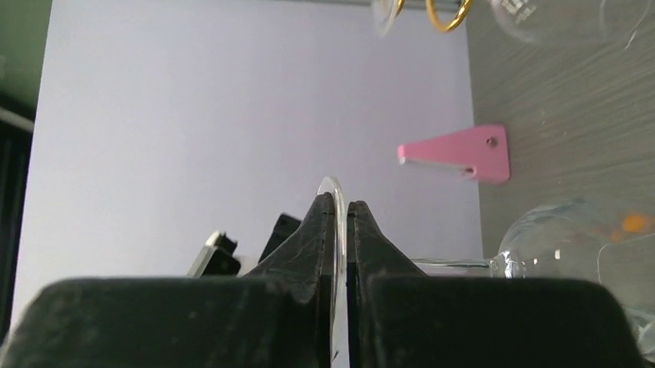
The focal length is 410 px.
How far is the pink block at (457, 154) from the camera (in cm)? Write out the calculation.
Actual size ≈ 20.4 cm
Edges: (398, 154), (507, 154)
Size in the image = 507 − 398 = 109 px
Depth = focal length × actual size / size in the image = 410 × 20.4 / 109 = 76.7 cm
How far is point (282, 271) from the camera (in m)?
0.08
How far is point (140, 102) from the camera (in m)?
0.87
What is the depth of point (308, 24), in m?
0.97
